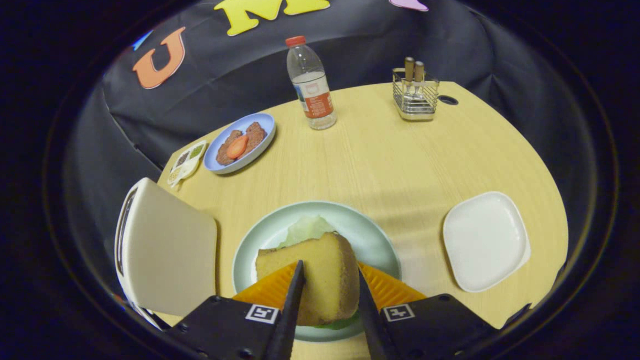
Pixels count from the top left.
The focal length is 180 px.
1. How far back from the lens is the small sauce dish near 187,160?
Options: 86.9 centimetres | 43.5 centimetres | 10.9 centimetres | 21.8 centimetres
43.5 centimetres
2. Tell me which of the pale green plate near 372,235 and the point at 322,211 is more distant from the lens.
Options: the point at 322,211 | the pale green plate near 372,235
the point at 322,211
3. Depth to the blue plate near 241,142, please.
Options: 77.3 centimetres | 110.5 centimetres | 54.1 centimetres | 37.9 centimetres
37.9 centimetres
4. dist the blue plate near 241,142 to the small sauce dish near 187,160?
Options: 12.9 centimetres | 44.4 centimetres | 6.9 centimetres | 23.9 centimetres
23.9 centimetres
5. Range to the point at 245,258?
Options: 19.6 centimetres | 64.3 centimetres | 35.5 centimetres
19.6 centimetres
6. the depth at the point at 234,71?
Options: 46.0 centimetres | 25.4 centimetres | 83.1 centimetres
46.0 centimetres
